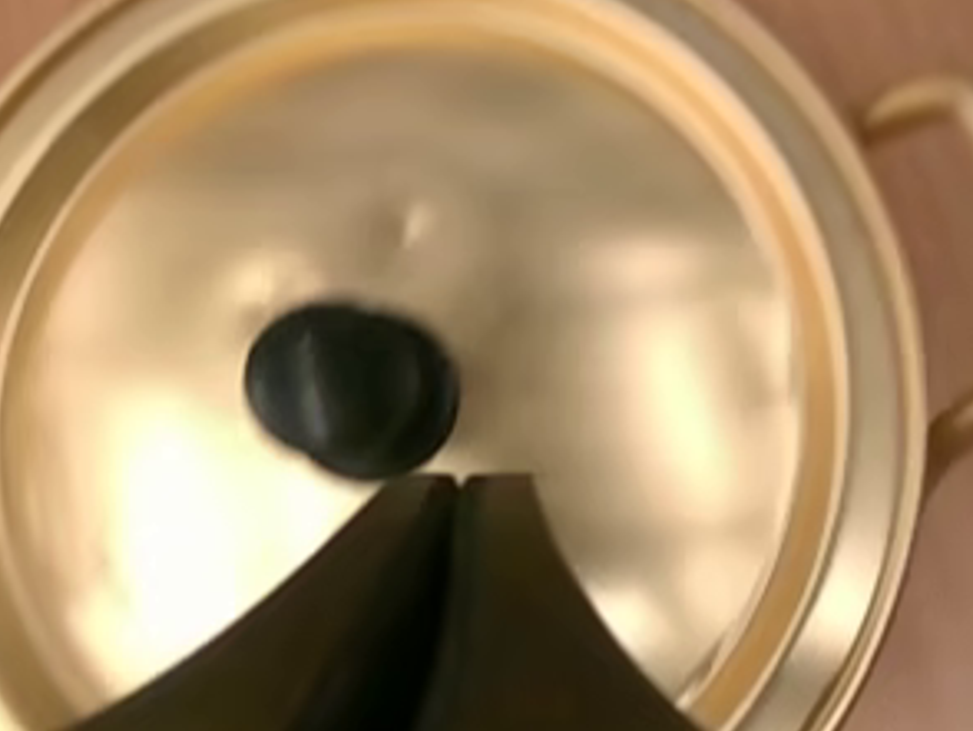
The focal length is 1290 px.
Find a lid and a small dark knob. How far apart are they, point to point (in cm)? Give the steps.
Lid: pixel (451, 160), depth ~ 22.4 cm
Small dark knob: pixel (349, 385), depth ~ 18.0 cm
Gap in the image plane ~ 3.4 cm
Depth gap = 22.4 - 18.0 = 4.4 cm
Total distance = sqrt(gap in the image plane**2 + depth gap**2) = sqrt(3.4**2 + 4.4**2) = 5.6 cm
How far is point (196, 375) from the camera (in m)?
0.221
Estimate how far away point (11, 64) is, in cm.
31.1
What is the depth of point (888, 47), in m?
0.285
